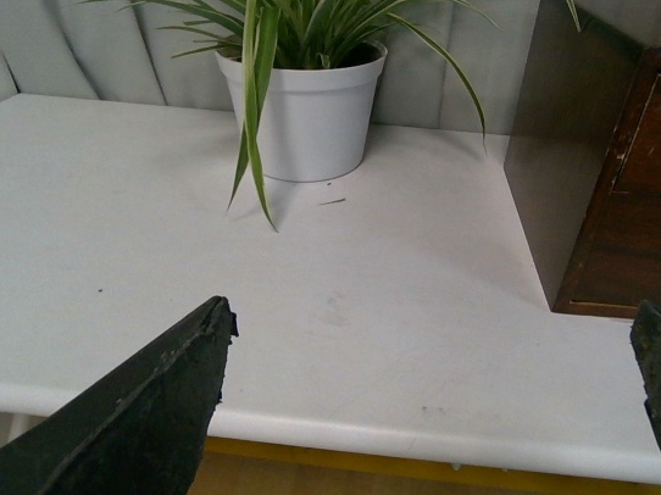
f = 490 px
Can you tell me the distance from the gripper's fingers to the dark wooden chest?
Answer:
0.279 metres
